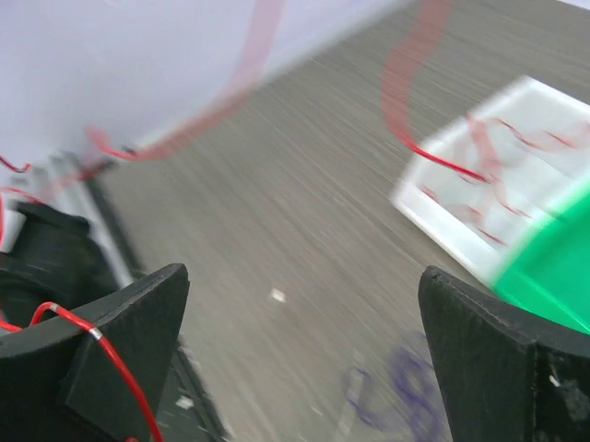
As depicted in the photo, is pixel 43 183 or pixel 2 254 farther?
pixel 43 183

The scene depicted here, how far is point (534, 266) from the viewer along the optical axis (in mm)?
330

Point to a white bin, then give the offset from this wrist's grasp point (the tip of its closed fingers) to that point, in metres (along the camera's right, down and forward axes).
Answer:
[448, 234], offset (0.136, -0.008, 0.204)

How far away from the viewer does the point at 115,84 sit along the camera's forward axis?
1.951ft

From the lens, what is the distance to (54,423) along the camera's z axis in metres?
0.074

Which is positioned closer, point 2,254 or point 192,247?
point 2,254

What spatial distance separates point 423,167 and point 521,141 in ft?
0.462

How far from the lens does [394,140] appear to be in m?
0.489

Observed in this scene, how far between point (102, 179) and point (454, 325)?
555 millimetres

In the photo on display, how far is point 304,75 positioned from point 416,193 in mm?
319

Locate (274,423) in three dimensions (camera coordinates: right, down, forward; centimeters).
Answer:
(-1.7, 16.7, 32.5)

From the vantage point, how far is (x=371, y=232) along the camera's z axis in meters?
0.416

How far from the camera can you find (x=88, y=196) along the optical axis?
1.775 ft

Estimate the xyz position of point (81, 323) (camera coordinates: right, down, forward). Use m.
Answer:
(-0.047, 0.023, 0.089)

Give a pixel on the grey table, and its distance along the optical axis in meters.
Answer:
(290, 203), 0.463 meters

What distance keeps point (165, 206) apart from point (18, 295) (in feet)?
0.723

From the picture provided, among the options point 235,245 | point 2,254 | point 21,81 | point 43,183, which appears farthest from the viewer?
point 43,183

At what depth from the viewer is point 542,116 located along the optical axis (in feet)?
1.270

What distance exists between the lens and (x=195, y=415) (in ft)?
1.120

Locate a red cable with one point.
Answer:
[120, 366]
